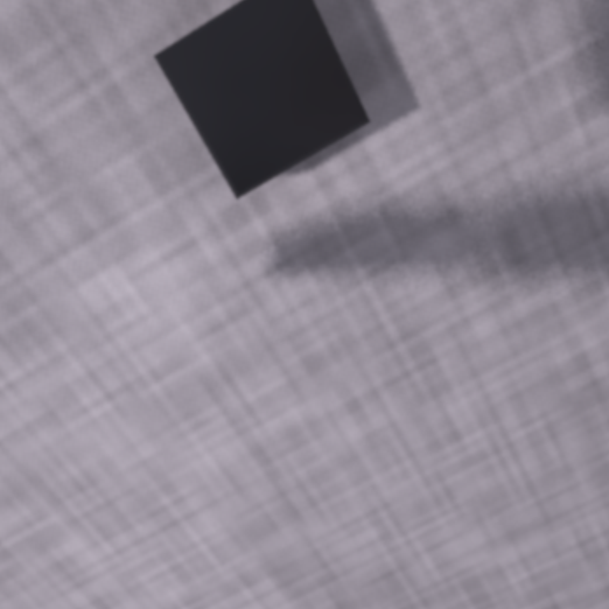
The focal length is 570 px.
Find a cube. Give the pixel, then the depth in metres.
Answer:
(265, 84), 0.133 metres

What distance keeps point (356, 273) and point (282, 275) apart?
24 mm

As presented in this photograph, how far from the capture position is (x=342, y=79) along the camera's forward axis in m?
0.135

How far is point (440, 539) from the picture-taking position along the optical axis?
22.8 centimetres

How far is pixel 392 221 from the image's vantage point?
185 millimetres

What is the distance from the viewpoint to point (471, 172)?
0.182 meters

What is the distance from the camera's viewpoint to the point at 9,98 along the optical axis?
162 millimetres

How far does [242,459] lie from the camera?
8.17 inches

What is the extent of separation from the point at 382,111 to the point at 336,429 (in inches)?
4.27

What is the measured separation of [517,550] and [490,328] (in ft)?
0.325

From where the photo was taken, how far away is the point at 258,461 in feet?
0.684

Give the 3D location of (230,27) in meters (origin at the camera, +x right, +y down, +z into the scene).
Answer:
(-0.017, -0.062, 0.129)

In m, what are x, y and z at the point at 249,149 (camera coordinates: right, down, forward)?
(-0.013, -0.037, 0.137)

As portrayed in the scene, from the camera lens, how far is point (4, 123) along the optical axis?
0.164m
